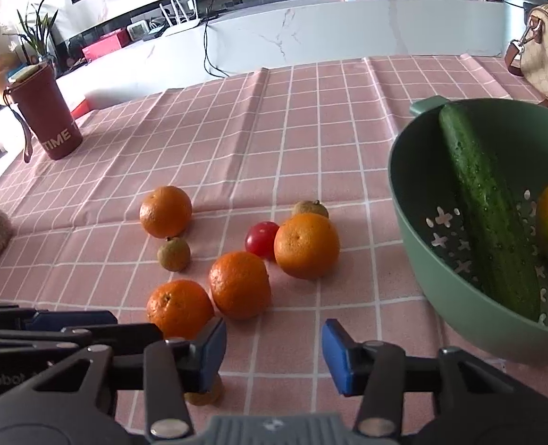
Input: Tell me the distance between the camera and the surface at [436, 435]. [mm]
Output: About 48 millimeters.
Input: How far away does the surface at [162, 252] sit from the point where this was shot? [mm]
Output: About 257 millimeters.
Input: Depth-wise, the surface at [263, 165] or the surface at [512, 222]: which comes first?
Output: The surface at [512, 222].
